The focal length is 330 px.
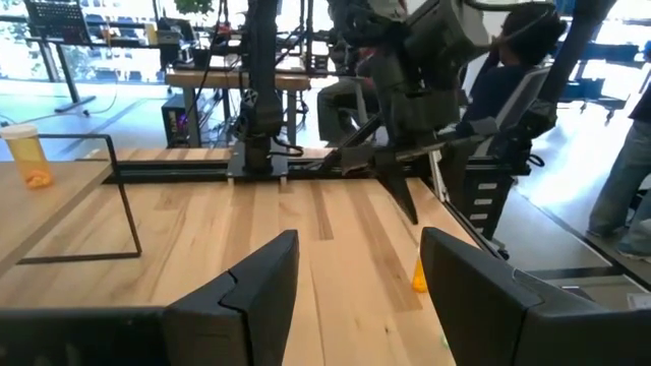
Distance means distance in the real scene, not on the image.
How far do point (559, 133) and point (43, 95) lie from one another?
255.39 inches

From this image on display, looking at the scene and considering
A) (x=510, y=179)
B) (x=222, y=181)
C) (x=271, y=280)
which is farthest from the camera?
(x=510, y=179)

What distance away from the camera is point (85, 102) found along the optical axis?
3776mm

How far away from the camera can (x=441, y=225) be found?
59.0cm

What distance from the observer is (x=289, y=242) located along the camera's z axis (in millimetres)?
92

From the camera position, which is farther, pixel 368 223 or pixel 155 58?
pixel 155 58

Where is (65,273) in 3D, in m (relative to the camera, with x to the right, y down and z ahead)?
(-0.348, 0.116, 0.430)

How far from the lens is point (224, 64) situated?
1935mm

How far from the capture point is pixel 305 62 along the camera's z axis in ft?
7.450

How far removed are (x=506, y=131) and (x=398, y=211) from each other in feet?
1.237

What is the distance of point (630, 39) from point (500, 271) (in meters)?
5.452

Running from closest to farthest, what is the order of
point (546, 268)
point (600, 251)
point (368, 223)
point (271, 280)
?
point (271, 280) < point (368, 223) < point (546, 268) < point (600, 251)

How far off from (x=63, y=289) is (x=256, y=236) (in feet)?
0.826

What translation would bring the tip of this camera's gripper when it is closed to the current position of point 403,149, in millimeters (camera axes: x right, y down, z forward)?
(73, -60, 259)

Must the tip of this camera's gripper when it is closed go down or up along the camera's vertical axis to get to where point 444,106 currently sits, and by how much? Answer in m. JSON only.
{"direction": "up", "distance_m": 0.100}

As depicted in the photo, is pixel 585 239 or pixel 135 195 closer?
pixel 135 195

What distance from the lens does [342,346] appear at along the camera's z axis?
36.0 centimetres

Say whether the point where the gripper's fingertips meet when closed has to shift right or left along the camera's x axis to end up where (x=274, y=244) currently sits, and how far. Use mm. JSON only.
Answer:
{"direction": "left", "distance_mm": 25}

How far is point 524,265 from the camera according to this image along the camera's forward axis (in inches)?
76.13

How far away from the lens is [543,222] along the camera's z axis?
7.829 ft

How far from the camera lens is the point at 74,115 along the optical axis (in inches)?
140.03

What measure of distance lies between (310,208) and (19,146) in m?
0.405

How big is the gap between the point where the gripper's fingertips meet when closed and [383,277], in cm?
37.3

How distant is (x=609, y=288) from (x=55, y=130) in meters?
4.564

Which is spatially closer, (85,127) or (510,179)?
(510,179)

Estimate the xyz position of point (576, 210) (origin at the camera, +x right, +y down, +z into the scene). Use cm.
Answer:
(193.3, 19.2, 254.8)

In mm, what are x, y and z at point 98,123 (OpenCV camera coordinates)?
(-2392, -652, 3382)
